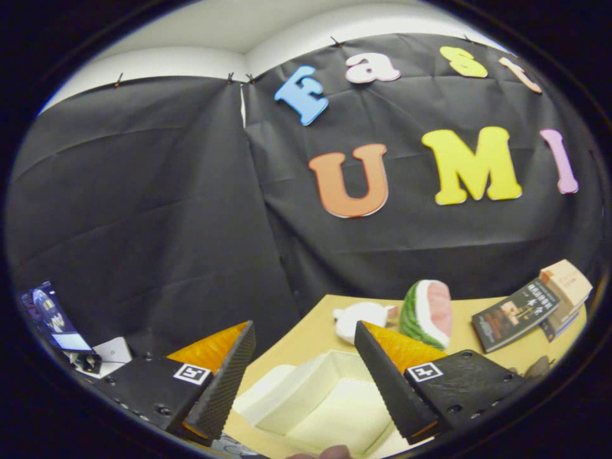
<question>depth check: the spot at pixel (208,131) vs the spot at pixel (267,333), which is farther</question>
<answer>the spot at pixel (267,333)</answer>
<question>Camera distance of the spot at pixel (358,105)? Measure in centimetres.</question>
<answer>65.8 cm</answer>
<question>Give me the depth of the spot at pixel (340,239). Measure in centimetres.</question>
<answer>85.0 cm</answer>
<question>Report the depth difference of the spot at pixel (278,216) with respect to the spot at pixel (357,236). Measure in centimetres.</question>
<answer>14.5 cm</answer>
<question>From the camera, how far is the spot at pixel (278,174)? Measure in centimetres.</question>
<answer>89.1 cm</answer>
